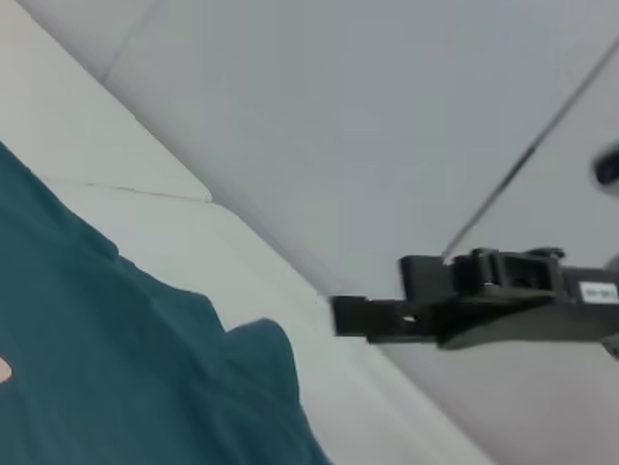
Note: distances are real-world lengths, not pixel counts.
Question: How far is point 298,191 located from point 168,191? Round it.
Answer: About 0.13 m.

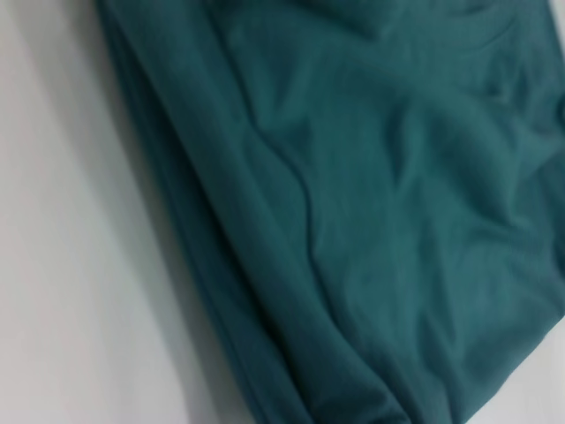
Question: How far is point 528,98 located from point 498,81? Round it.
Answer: About 0.05 m.

